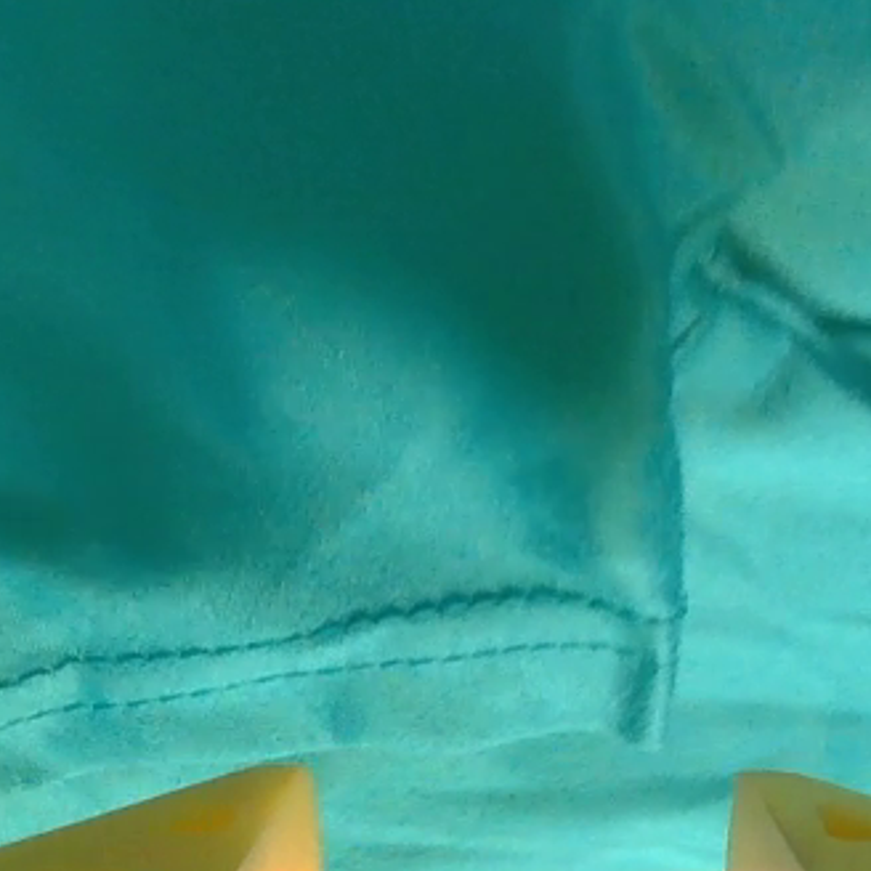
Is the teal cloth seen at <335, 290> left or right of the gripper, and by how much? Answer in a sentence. In the left-right direction, the teal cloth seen at <335, 290> is displaced from the claw by 21 millimeters left.
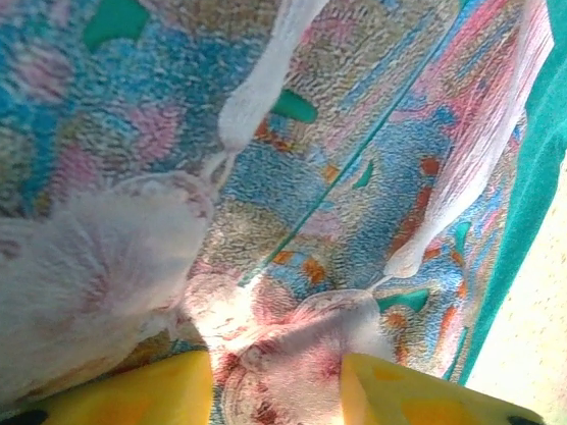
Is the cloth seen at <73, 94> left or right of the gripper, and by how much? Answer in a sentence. In the left-right direction, the cloth seen at <73, 94> is displaced from the claw by 31 millimeters left.
